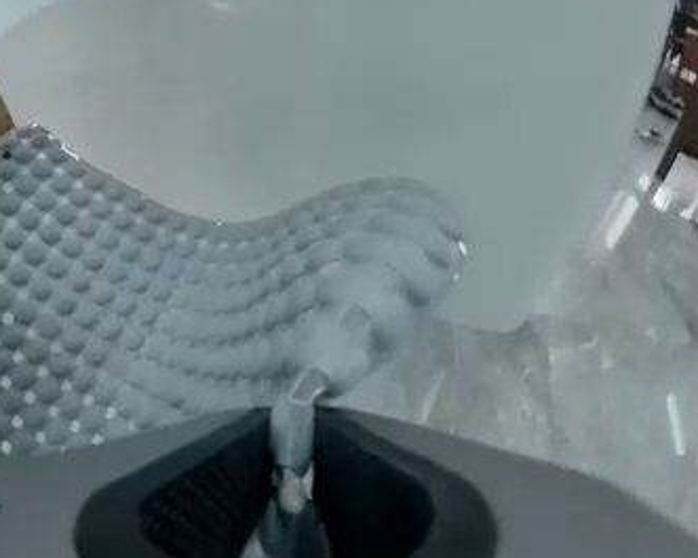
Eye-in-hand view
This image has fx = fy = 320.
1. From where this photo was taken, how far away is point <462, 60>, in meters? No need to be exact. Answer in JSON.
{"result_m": 0.28}
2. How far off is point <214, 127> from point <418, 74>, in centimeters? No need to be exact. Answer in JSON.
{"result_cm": 31}
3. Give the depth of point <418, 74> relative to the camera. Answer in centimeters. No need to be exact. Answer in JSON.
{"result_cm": 31}
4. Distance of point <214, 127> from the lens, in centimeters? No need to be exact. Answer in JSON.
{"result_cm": 42}
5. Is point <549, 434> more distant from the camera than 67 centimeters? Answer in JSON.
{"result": false}
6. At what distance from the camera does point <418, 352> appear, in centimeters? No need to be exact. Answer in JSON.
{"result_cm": 53}
